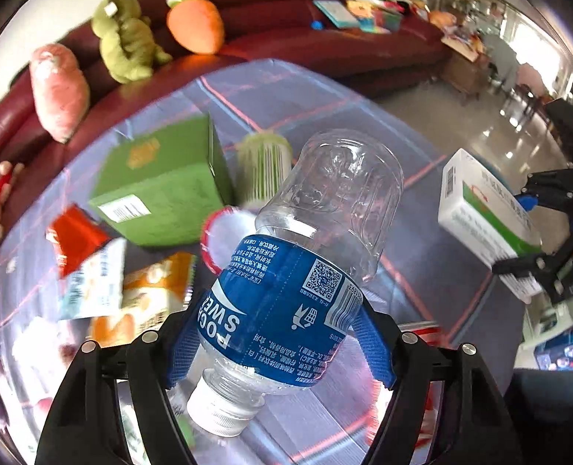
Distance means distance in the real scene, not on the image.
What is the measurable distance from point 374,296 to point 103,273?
0.24 m

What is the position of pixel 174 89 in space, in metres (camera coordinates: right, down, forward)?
(-0.331, -0.432, 0.525)

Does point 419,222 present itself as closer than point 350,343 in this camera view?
No

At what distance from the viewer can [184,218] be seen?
154mm

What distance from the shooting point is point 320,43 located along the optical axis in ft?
2.30

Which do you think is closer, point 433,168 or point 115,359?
point 115,359

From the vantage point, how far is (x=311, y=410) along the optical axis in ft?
0.43

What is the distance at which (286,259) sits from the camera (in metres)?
0.09

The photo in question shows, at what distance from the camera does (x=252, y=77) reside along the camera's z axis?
0.37 metres

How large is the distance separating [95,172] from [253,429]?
40.9 centimetres

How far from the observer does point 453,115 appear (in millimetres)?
1179

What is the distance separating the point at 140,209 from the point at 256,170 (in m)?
0.10

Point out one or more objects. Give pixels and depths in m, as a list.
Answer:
- dark red sofa (322, 46): 0.693 m
- square green cardboard box (166, 187): 0.123 m
- grey-blue checked cloth (322, 105): 0.305 m
- striped green-and-white cylinder (263, 168): 0.183 m

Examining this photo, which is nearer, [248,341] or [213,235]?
[248,341]

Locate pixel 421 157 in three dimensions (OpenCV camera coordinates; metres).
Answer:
(0.180, -0.101, 0.253)

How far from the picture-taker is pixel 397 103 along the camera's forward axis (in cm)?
117.3

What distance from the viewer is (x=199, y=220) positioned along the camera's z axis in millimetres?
161

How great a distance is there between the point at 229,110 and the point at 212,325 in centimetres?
32.2
